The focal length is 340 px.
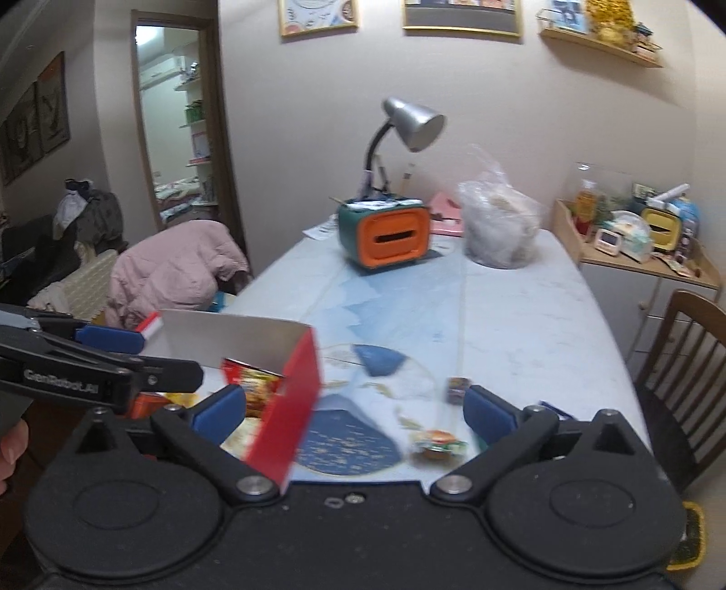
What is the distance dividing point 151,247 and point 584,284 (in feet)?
4.37

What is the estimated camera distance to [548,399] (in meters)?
0.42

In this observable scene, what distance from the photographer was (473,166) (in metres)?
1.01

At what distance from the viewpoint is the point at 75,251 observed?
138.8 centimetres

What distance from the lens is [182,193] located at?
3.22 m

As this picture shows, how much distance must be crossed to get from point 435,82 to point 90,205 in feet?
6.22

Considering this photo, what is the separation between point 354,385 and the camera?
478 mm

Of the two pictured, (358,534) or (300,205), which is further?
(300,205)

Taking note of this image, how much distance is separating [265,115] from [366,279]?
33.76 inches

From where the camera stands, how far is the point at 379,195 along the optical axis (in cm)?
77.2

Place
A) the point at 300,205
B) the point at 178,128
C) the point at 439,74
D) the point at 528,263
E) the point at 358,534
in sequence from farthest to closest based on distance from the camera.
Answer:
the point at 178,128 → the point at 300,205 → the point at 439,74 → the point at 528,263 → the point at 358,534

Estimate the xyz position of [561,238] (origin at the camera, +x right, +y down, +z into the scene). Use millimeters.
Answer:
(633, -218, 892)

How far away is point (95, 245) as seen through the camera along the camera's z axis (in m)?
1.51

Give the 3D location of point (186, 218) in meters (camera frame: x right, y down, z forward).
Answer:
(-1.772, -0.954, 3.122)

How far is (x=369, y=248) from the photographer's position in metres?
0.72

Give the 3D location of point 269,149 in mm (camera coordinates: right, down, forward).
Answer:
(-339, -625, 1186)

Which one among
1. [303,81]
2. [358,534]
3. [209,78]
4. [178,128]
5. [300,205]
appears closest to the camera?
[358,534]

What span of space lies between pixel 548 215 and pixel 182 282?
48.91 inches

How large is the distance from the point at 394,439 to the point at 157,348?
392 mm

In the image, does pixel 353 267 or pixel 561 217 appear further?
pixel 561 217

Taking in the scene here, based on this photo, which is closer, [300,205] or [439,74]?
[439,74]

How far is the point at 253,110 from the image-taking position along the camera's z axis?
1109 mm

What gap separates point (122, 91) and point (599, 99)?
94.97 inches
